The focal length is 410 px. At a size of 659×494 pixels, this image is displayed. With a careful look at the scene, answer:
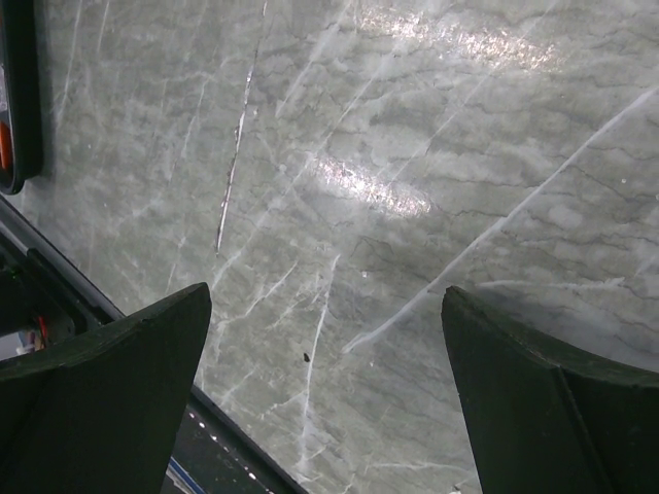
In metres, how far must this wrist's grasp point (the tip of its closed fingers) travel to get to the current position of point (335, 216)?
0.048

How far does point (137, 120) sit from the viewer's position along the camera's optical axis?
25.8 centimetres

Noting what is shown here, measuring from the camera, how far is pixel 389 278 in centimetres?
17.7

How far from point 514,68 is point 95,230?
318mm

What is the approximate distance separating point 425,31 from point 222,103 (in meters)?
0.113

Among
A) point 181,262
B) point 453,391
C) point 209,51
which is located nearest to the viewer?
point 453,391

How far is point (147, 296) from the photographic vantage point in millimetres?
296

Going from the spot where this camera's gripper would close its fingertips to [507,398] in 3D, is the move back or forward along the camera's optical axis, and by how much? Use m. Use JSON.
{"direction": "back", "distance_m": 0.058}

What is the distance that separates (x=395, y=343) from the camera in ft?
0.596

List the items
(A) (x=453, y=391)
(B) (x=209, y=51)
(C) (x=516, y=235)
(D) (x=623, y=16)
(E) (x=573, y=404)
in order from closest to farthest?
1. (E) (x=573, y=404)
2. (D) (x=623, y=16)
3. (C) (x=516, y=235)
4. (A) (x=453, y=391)
5. (B) (x=209, y=51)

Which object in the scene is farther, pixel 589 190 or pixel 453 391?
pixel 453 391

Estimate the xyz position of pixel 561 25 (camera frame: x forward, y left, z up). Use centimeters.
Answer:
(12.3, -6.9, 6.8)

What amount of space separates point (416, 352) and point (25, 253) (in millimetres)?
429

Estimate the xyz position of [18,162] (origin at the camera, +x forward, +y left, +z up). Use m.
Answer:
(0.320, 0.256, 0.066)

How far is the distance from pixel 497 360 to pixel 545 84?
0.090 meters

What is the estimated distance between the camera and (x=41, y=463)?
2.71 inches

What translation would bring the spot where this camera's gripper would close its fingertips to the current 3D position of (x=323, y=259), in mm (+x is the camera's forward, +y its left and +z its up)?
(46, 1, 11)

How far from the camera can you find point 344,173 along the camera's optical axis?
179 mm

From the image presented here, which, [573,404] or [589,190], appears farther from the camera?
[589,190]

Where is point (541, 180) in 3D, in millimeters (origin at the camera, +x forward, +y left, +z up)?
(135, -68, 22)

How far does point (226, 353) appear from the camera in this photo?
25.5cm

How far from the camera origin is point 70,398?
74mm

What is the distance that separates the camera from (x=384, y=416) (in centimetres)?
19.4

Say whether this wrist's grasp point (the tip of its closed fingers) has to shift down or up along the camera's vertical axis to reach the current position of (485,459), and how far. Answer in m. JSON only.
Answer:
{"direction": "down", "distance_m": 0.038}

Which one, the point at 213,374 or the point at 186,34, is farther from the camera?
the point at 213,374

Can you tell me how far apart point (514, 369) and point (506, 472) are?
2.6cm

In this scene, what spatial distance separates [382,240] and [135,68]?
194mm
